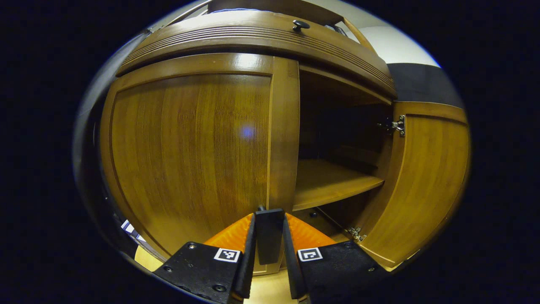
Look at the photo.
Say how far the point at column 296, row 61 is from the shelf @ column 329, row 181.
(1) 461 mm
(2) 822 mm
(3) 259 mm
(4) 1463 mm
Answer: (3) 259 mm
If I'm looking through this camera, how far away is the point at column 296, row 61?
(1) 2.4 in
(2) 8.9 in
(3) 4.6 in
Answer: (3) 4.6 in
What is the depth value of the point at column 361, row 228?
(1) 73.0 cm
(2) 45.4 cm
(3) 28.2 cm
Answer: (3) 28.2 cm
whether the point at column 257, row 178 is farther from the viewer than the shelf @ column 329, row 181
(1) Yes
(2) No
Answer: (2) No
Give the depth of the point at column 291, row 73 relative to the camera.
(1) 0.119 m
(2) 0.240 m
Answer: (1) 0.119 m
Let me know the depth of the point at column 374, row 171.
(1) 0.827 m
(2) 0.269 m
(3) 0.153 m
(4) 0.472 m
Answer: (2) 0.269 m
